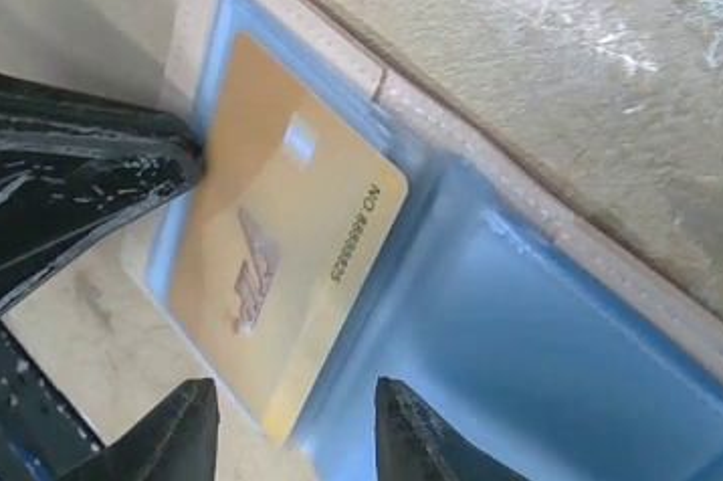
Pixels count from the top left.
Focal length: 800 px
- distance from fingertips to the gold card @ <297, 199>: 4.3 centimetres.
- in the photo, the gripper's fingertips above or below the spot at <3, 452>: Above.
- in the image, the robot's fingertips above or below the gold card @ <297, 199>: Below.
